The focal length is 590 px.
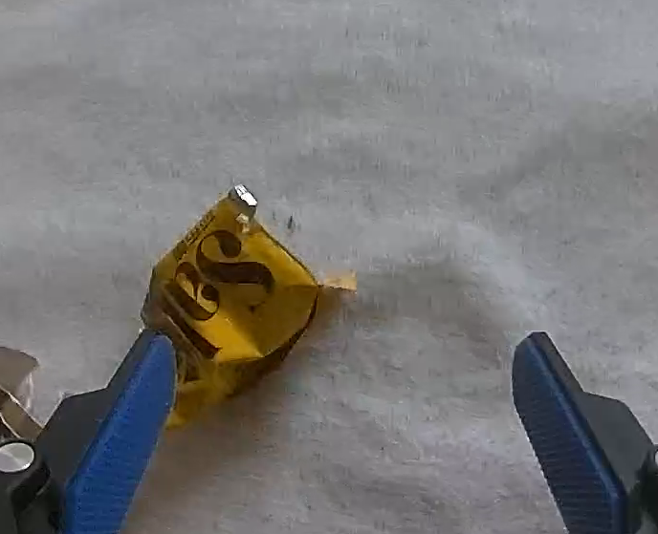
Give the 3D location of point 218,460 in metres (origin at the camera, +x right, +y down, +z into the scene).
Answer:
(-0.033, 0.060, 0.171)

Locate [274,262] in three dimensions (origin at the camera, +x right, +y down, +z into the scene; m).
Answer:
(-0.013, -0.001, 0.144)

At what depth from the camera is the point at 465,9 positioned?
0.630ft

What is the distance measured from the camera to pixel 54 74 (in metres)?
0.229

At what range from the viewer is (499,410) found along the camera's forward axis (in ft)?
0.517

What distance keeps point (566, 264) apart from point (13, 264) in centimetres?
19.7

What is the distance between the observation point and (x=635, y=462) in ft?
0.258

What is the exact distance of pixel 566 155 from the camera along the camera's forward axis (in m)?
0.171

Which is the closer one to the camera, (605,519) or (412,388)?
(605,519)

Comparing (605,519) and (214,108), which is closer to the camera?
(605,519)

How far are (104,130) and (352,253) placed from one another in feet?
0.366

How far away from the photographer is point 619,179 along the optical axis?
0.165 m

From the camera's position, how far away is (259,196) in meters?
0.191

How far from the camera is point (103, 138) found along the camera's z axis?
0.696 feet

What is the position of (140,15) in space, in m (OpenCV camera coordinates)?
(-0.082, -0.105, 0.226)

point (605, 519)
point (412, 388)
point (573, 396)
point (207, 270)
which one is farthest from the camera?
point (412, 388)

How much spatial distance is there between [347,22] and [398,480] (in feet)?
0.511

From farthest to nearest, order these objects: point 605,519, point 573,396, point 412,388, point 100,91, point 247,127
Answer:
point 100,91 > point 247,127 > point 412,388 > point 573,396 > point 605,519

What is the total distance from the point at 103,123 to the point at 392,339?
13.9cm

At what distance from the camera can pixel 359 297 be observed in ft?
0.574

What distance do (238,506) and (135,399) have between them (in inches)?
3.28
